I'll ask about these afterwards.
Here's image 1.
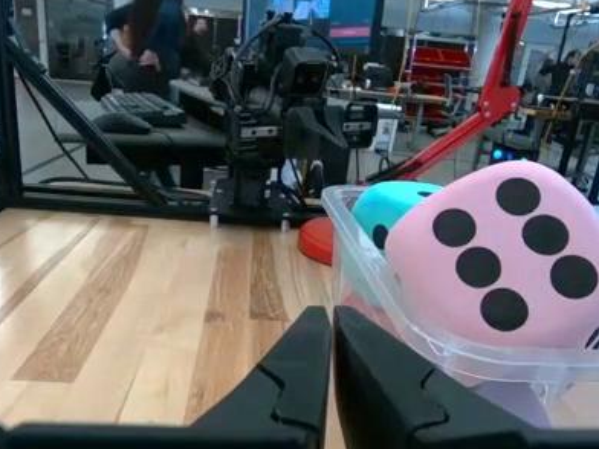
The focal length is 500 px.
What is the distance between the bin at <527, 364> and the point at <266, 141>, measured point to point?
Approximately 44.6 cm.
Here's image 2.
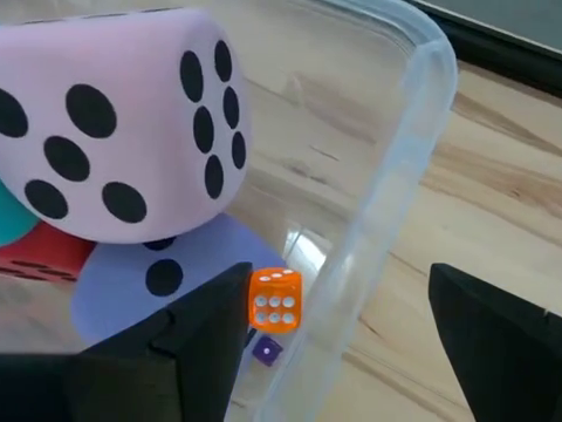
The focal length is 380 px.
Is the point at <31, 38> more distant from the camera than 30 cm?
no
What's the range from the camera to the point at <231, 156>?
About 16.8 cm from the camera.
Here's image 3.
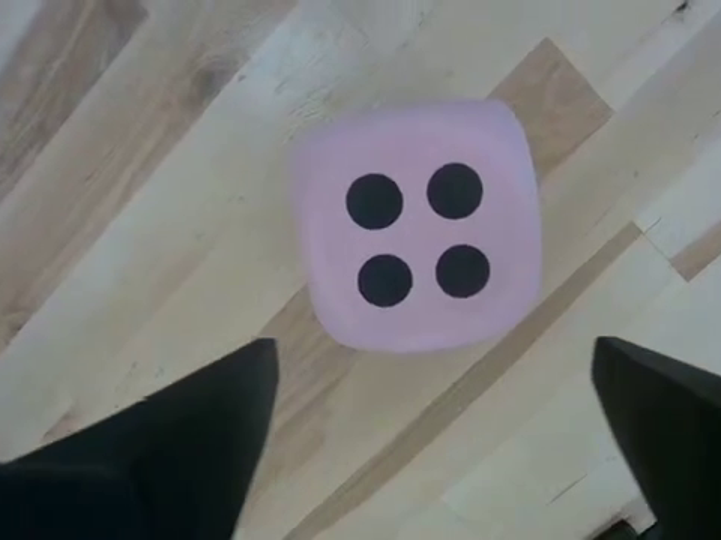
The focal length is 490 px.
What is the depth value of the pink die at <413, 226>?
Estimated at 15.1 cm.
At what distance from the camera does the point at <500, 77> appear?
Its depth is about 21.3 cm.
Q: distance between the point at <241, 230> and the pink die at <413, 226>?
About 11.3 cm, straight-line.
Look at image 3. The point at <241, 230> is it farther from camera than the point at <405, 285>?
yes
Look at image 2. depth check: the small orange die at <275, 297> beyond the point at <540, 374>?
yes
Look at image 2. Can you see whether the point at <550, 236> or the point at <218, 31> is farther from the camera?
That's the point at <550, 236>.
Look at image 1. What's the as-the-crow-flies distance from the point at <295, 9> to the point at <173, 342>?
About 102.7 cm.
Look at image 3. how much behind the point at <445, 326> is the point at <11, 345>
Looks like 10.2 cm.
